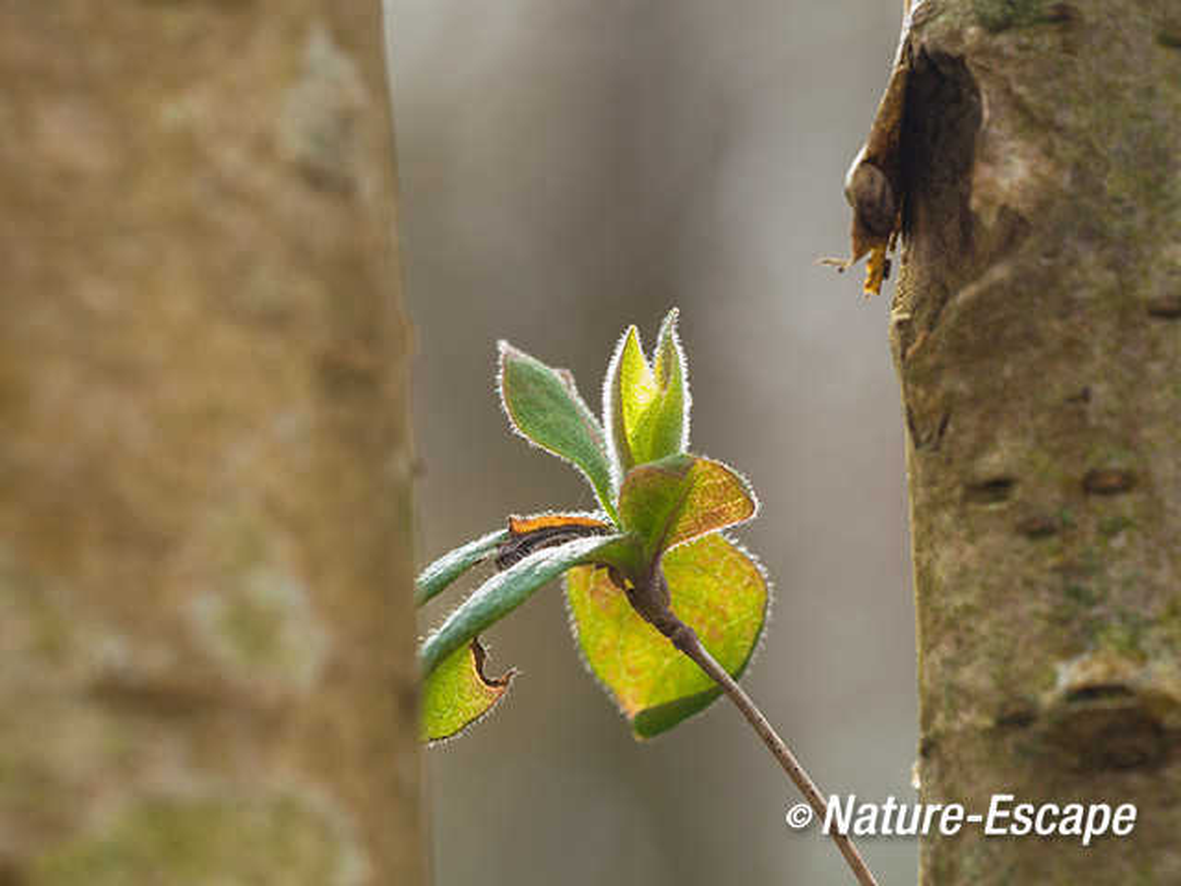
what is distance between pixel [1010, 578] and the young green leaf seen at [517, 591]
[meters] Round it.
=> 0.05
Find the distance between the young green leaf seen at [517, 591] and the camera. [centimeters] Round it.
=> 20
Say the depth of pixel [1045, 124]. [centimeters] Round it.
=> 19
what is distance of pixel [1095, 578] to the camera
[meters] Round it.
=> 0.18
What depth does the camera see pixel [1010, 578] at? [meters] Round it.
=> 0.18
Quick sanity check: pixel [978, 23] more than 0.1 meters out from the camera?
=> Yes.
